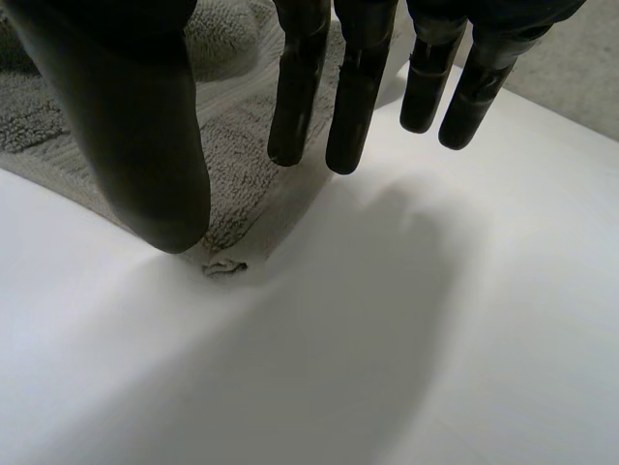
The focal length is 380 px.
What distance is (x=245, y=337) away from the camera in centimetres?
11.5

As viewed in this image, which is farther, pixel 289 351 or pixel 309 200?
pixel 309 200

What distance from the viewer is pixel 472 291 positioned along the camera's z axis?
16.4 cm

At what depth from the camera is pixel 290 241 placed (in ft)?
0.498

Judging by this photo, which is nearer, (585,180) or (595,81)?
(585,180)

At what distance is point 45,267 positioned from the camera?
0.374 ft

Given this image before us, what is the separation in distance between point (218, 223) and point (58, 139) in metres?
0.081

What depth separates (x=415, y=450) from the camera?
10.3 cm

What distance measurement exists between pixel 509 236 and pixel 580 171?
0.197 meters

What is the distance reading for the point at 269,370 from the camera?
0.358 ft

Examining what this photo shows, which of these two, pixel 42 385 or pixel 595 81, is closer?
pixel 42 385

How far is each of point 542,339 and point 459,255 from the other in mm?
48

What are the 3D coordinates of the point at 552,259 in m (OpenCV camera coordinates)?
(0.132, 0.016, 0.202)

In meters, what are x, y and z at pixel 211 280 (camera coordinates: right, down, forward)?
(-0.031, 0.017, 0.124)

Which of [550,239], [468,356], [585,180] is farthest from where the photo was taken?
[585,180]

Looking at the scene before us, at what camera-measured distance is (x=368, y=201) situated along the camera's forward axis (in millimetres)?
195

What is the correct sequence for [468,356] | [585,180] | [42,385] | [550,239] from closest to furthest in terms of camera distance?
[42,385] → [468,356] → [550,239] → [585,180]

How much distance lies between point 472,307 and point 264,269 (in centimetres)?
8.7

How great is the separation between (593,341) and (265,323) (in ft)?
0.470

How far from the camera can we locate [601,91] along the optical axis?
0.478 m

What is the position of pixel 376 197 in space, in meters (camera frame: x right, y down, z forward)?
(0.037, -0.017, 0.201)

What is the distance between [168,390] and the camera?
98 millimetres

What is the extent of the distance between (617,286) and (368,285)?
0.494ft
